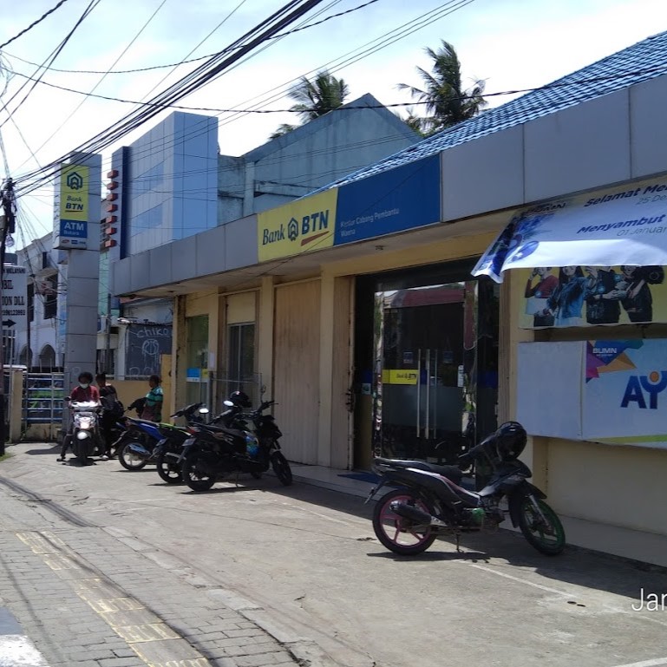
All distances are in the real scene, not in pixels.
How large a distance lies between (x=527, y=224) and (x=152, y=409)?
9805mm

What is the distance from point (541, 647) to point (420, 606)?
1.11 metres

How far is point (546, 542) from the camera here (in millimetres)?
7793

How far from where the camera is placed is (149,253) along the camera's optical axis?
1864 centimetres

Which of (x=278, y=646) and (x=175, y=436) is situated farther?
(x=175, y=436)

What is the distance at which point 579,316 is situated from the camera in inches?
358

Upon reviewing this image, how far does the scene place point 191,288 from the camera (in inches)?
746

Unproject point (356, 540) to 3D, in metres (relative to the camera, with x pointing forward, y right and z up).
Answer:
(8.45, 0.24, -2.16)

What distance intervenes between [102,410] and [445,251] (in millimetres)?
7449

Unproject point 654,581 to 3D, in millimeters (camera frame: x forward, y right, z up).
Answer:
(6965, 2764, -2136)

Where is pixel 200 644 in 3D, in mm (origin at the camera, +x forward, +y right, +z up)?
(5031, -826, -1937)

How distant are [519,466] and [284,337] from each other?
8.54 meters

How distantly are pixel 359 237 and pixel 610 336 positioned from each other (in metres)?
3.90

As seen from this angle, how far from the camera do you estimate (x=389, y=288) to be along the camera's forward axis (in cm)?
1337

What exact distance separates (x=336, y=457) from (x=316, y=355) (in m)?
1.94

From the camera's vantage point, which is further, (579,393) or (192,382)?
(192,382)

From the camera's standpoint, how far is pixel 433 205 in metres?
10.1

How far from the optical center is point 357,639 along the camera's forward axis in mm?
5262

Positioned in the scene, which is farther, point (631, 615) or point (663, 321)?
point (663, 321)

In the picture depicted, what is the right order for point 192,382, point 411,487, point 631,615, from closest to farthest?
1. point 631,615
2. point 411,487
3. point 192,382

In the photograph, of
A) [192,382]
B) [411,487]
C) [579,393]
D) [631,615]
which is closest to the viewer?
[631,615]

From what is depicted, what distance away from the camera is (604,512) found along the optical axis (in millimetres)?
9133

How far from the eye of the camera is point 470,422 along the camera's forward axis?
11.3 metres
